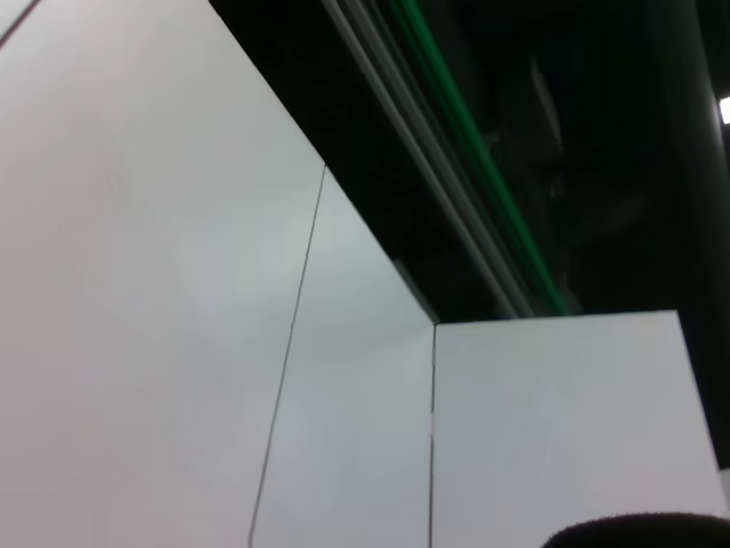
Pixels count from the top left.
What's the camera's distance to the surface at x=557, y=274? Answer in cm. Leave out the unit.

399.6

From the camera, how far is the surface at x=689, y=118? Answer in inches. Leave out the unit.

130.7

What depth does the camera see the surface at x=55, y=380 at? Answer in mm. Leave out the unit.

496

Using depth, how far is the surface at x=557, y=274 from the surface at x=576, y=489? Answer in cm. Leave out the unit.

310.9

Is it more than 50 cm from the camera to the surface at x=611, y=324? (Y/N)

Y.

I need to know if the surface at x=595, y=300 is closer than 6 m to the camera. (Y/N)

Y.

